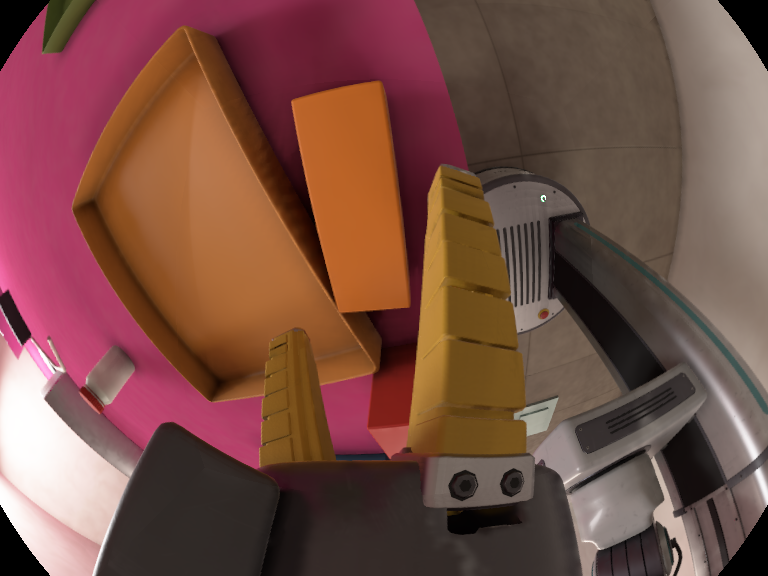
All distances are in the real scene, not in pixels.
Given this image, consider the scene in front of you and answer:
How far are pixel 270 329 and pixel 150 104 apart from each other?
0.849 feet

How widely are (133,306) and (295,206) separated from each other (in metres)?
0.258

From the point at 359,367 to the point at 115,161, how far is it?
0.344 metres

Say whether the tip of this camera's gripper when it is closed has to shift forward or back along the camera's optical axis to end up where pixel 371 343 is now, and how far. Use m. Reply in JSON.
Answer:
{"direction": "forward", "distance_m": 0.079}

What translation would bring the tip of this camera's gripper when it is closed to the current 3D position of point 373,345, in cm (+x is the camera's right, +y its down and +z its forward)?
(-2.0, 3.5, 8.2)

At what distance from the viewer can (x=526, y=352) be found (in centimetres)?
125.0

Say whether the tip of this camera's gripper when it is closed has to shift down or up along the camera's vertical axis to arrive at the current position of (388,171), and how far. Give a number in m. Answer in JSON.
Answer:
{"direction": "up", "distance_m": 0.076}

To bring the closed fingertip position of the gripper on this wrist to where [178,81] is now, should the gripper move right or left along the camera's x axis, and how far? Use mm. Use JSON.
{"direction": "left", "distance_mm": 183}

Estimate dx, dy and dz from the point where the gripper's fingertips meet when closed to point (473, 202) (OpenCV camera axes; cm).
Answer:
(1.6, -4.0, -6.5)

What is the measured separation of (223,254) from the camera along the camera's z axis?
20.9 cm

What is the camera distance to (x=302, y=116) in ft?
0.382

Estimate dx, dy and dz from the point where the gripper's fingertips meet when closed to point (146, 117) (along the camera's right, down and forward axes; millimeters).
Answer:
(-230, -171, -3)

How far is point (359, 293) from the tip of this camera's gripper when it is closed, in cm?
4.4

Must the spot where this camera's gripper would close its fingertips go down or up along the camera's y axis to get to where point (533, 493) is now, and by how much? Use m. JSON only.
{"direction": "down", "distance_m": 0.020}

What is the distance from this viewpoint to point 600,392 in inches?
58.27

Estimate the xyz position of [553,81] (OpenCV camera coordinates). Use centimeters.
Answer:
(60.4, -73.6, 60.4)

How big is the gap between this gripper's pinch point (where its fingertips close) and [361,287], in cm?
4.2

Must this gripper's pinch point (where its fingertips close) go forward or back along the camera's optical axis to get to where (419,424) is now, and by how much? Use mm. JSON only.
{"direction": "back", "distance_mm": 95}

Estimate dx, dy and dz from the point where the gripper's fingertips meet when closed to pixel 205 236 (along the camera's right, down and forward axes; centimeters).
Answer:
(-17.3, -6.1, 6.0)

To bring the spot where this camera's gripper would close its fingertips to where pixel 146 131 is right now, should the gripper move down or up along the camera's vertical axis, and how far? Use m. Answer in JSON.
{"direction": "up", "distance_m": 0.159}
